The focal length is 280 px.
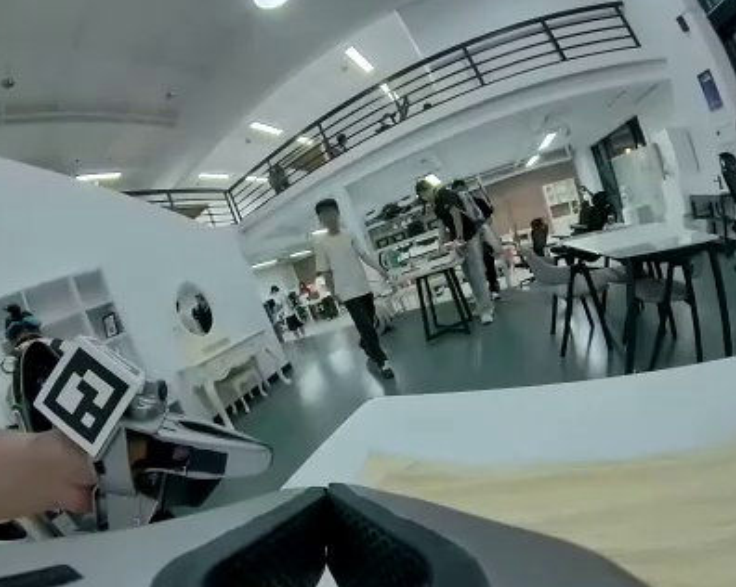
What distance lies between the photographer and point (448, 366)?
2.355 meters

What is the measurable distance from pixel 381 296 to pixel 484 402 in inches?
159.83

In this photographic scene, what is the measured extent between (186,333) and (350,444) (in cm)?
273.5

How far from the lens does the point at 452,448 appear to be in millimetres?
378

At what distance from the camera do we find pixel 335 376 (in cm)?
305.6

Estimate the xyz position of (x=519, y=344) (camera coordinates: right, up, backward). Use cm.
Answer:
(130.9, -40.0, -229.0)

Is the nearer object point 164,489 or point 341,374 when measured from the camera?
point 164,489

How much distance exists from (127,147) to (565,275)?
28.161 feet

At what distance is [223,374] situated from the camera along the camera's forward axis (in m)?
2.447

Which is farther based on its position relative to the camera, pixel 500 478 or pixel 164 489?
pixel 500 478

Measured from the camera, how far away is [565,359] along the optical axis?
180.1 cm

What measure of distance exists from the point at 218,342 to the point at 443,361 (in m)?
2.389

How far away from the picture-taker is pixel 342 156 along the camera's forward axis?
14.848ft

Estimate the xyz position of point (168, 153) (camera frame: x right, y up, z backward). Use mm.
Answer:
(-5026, 3912, -6100)

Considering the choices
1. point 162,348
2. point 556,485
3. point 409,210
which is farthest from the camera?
point 409,210

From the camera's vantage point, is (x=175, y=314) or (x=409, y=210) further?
(x=409, y=210)

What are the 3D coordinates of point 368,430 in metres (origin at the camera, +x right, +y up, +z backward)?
(0.006, -0.262, -0.502)

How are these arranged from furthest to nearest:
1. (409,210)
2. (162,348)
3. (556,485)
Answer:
(409,210) > (162,348) > (556,485)

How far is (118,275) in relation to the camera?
78.73 inches

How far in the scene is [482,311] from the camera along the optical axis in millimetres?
3144

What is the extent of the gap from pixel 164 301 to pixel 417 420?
2.848 metres

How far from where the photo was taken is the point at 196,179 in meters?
7.802

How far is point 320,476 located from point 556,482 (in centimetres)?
34.6
